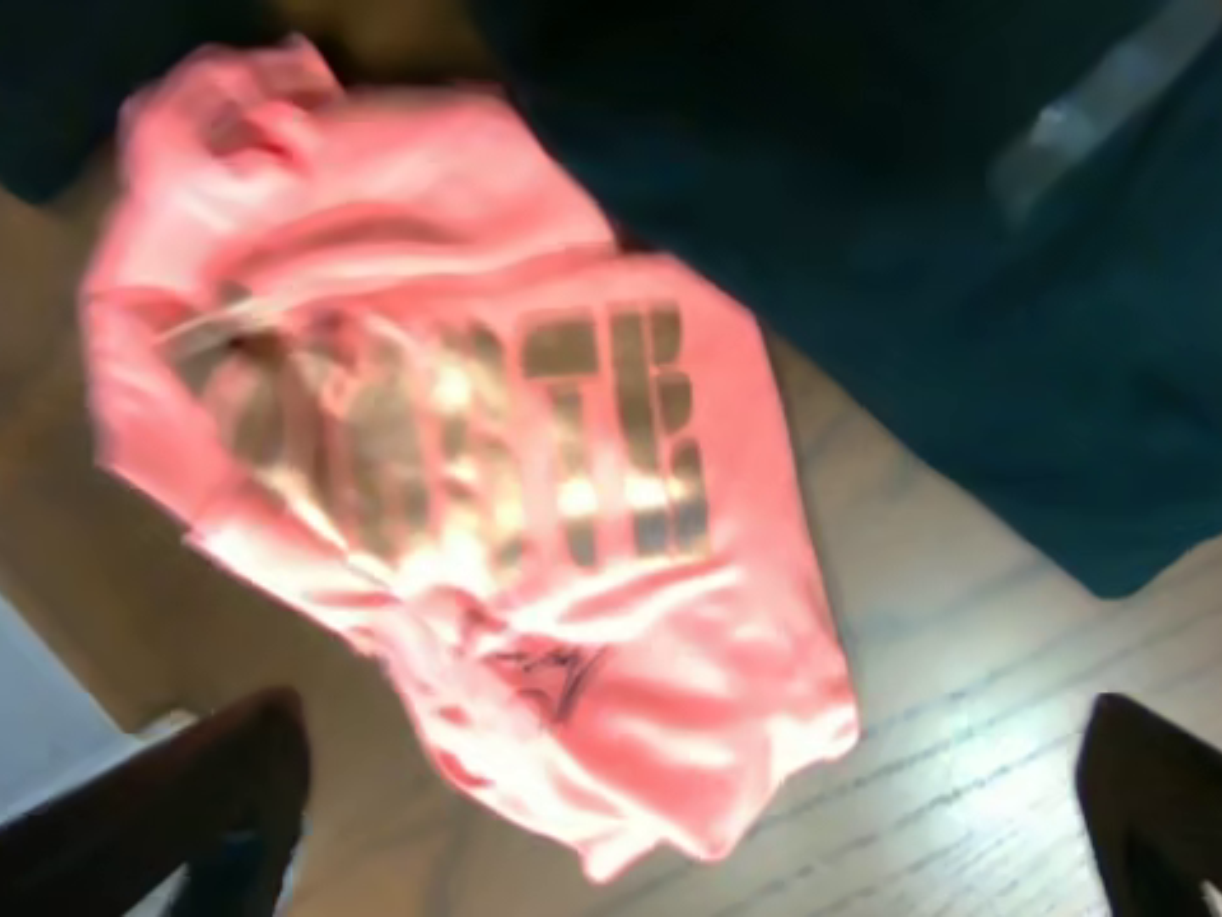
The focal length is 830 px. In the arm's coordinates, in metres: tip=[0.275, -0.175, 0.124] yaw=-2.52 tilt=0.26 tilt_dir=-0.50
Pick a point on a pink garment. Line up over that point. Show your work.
Pink garment: at (436, 403)
Where the gripper would land: (747, 510)
Gap right in the image ≈ -0.073 m
Gap up in the image ≈ 0.027 m
Image right, in the arm's axes = (cos(yaw), sin(yaw)) = (cos(-2.52), sin(-2.52)) = (-0.813, -0.582)
Image up, in the arm's axes = (-sin(yaw), cos(yaw)) = (0.582, -0.813)
Move = gap right · image right + gap up · image up = -0.073 · (-0.813, -0.582) + 0.027 · (0.582, -0.813) = (0.075, 0.021) m
New position = tip + move = (0.275, -0.175) + (0.075, 0.021) = (0.350, -0.154) m
Length of the move = √(0.075² + 0.021²) = 0.078 m
Lined up to begin with (within 0.02 m)? 0.078 ≥ 0.02, so no
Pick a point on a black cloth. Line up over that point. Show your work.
Black cloth: at (1144, 355)
Where the gripper would land: (747, 510)
Gap right in the image ≈ 0.085 m
Gap up in the image ≈ 0.040 m
Image right, in the arm's axes = (cos(yaw), sin(yaw)) = (cos(-2.52), sin(-2.52)) = (-0.813, -0.582)
Image up, in the arm's axes = (-sin(yaw), cos(yaw)) = (0.582, -0.813)
Move = gap right · image right + gap up · image up = 0.085 · (-0.813, -0.582) + 0.040 · (0.582, -0.813) = (-0.046, -0.082) m
New position = tip + move = (0.275, -0.175) + (-0.046, -0.082) = (0.229, -0.257) m
Length of the move = √((-0.046)² + (-0.082)²) = 0.094 m
Lined up to begin with (within 0.02 m)? 0.094 ≥ 0.02, so no
